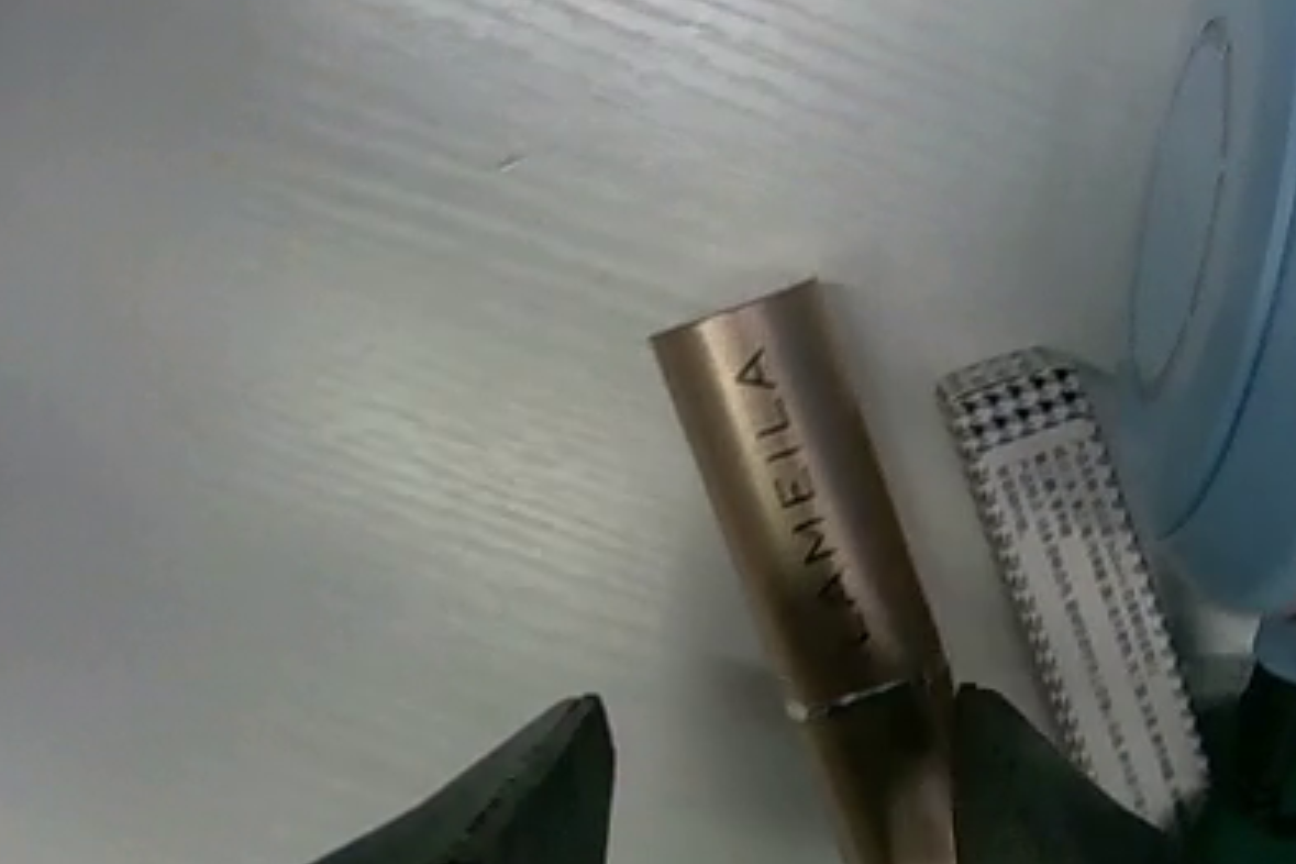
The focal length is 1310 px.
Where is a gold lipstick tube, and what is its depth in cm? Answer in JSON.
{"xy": [806, 545], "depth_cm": 15.4}
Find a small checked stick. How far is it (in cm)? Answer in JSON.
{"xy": [1076, 582], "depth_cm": 16.2}
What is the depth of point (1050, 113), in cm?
15.5
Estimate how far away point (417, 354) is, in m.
0.170
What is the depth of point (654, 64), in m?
0.157
